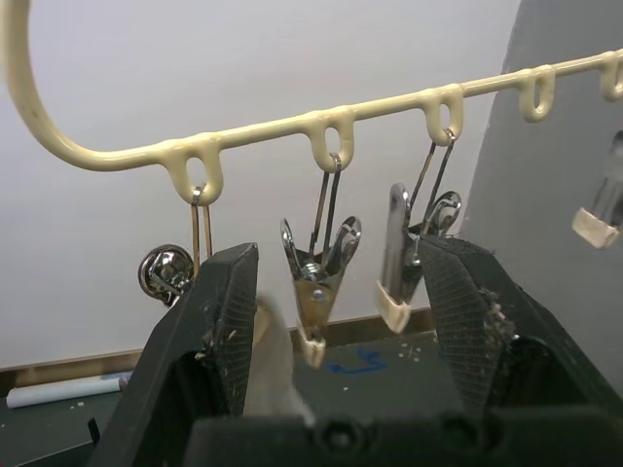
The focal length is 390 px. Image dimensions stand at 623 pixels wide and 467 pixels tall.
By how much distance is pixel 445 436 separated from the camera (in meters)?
0.051

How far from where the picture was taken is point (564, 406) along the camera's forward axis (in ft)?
0.199

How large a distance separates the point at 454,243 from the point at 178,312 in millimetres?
65

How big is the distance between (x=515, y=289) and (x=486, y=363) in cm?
1.5

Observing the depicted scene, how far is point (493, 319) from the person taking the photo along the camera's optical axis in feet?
0.217

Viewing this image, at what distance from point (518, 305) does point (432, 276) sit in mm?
28

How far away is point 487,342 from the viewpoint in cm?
6.8

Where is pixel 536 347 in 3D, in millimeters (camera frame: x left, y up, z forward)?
(-38, -20, 63)

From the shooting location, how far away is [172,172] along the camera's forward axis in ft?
0.464

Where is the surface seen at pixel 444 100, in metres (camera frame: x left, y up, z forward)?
(-0.059, 0.058, 0.169)

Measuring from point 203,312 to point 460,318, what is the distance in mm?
51

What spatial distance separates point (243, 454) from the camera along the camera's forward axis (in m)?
0.049

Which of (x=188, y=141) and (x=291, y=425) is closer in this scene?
(x=291, y=425)

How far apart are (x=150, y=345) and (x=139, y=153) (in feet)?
0.297

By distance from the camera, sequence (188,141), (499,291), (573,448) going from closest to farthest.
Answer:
(573,448) → (499,291) → (188,141)

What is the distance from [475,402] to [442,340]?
0.061 feet

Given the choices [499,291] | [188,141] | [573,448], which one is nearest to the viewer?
[573,448]

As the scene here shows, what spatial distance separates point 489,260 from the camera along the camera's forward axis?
0.081m

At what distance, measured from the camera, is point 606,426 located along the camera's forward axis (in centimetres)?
5.0

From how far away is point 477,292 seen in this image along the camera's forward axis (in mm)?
71

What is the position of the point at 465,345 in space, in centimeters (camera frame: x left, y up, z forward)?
(-3.0, -2.3, 7.5)
